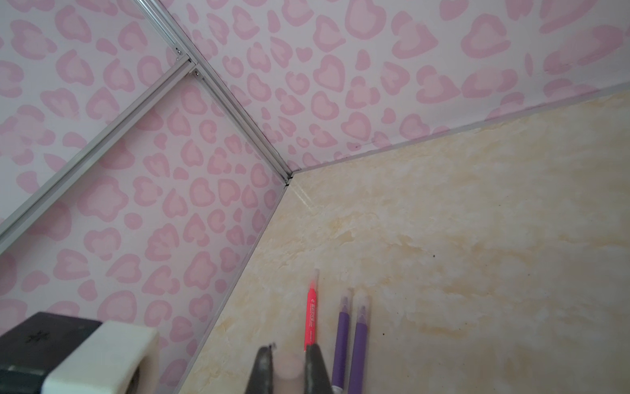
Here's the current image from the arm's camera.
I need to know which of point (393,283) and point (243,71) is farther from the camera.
Point (243,71).
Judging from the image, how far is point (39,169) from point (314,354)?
0.622 metres.
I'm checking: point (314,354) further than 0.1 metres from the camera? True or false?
False.
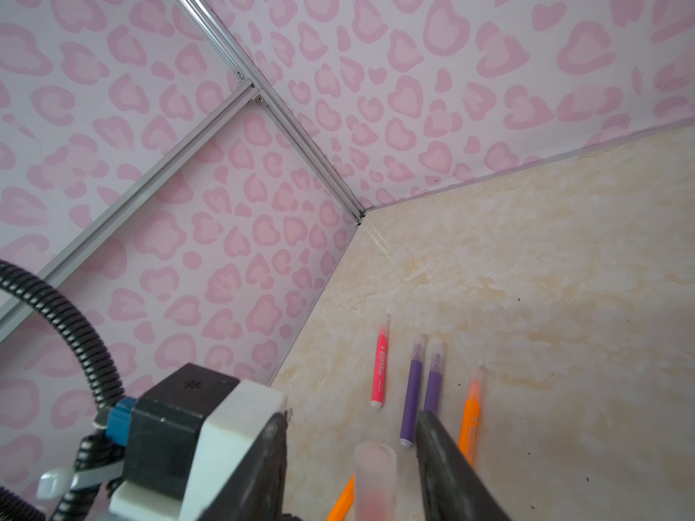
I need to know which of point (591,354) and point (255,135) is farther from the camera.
Point (255,135).
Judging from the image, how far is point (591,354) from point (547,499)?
0.131 metres.
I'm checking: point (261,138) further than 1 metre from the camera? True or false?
False.
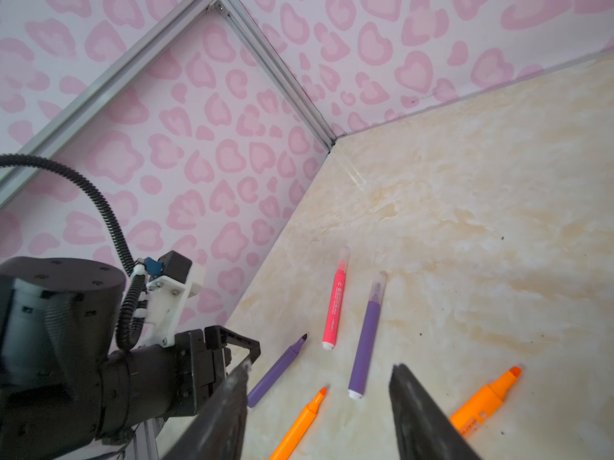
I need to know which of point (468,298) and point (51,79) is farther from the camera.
Point (51,79).
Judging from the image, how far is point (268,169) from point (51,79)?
0.399 metres.
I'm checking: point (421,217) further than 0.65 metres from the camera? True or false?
False.
